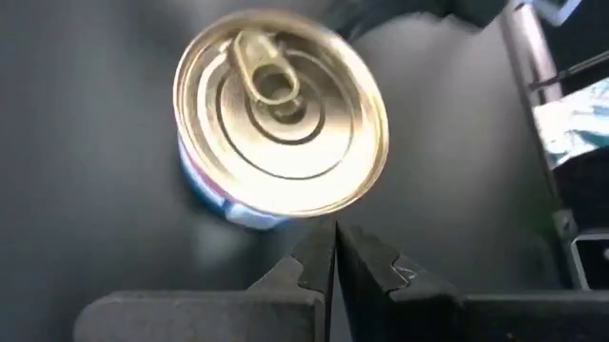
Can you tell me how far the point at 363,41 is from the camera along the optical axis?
20.6cm

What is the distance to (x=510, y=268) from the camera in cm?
20.9

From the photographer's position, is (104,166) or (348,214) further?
(348,214)

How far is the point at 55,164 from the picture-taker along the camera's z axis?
4.79 inches

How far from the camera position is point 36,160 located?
4.70 inches

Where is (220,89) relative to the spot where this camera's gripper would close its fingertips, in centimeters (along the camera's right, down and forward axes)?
(-4.2, -5.0, 0.3)

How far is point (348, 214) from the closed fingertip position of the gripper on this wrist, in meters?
0.062

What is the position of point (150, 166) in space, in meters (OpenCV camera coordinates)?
(-0.070, -0.003, 0.137)

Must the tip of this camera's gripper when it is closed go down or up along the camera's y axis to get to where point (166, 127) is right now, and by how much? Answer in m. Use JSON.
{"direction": "up", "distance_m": 0.041}

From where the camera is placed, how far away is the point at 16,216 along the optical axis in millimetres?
113

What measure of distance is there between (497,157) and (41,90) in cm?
27.4

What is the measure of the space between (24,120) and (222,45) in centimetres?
8.5

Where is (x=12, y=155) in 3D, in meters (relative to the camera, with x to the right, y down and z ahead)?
(-0.113, -0.007, 0.117)

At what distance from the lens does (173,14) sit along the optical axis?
0.159 m

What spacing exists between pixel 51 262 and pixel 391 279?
0.410ft

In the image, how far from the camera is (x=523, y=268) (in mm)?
214

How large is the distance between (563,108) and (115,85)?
2.172 m

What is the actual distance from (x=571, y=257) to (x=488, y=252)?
0.079 metres

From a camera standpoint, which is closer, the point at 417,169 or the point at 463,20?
the point at 463,20

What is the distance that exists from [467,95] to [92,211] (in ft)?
0.818

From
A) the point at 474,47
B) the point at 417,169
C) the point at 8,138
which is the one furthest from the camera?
the point at 474,47

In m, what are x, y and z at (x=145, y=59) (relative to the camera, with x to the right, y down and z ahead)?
(-0.078, -0.055, 0.147)

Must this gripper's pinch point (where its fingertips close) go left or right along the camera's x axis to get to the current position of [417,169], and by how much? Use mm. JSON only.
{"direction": "right", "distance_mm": 61}

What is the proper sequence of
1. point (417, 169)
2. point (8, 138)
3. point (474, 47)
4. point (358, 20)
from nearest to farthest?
point (8, 138) → point (358, 20) → point (417, 169) → point (474, 47)

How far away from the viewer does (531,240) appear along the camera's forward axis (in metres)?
0.224

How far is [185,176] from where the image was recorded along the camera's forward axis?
0.459 feet

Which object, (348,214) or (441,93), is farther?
(441,93)
